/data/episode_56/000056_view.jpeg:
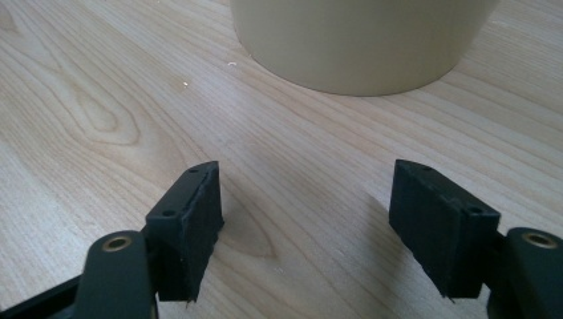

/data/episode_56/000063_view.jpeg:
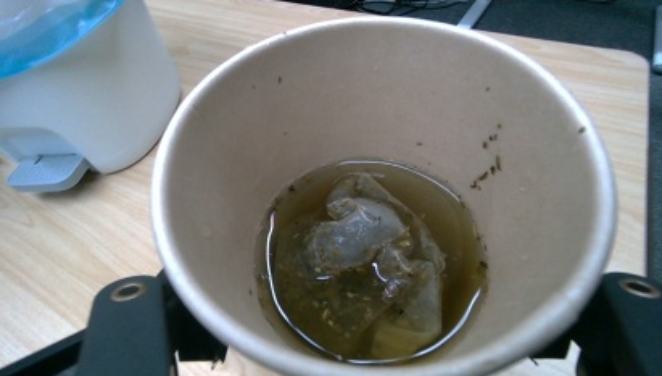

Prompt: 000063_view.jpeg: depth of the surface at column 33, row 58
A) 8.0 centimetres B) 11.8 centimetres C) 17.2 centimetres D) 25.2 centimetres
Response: D

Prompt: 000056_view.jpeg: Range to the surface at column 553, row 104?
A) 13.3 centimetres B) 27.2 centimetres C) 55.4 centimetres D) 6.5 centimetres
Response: A

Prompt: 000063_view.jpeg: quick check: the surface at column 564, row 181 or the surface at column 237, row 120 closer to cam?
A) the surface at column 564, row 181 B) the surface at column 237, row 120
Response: A

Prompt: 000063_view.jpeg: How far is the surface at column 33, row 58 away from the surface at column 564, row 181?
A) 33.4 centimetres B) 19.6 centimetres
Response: A

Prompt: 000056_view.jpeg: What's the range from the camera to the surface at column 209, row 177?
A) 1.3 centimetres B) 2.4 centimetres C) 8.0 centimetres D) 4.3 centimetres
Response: C

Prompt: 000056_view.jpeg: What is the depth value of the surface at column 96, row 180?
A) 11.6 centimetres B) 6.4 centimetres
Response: A

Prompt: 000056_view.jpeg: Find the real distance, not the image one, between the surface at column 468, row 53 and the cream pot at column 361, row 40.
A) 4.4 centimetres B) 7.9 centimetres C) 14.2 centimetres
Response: B

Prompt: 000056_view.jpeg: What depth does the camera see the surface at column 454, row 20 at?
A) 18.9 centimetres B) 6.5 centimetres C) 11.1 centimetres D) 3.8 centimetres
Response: C

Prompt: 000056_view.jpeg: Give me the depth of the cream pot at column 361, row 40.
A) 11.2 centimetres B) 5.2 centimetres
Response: A

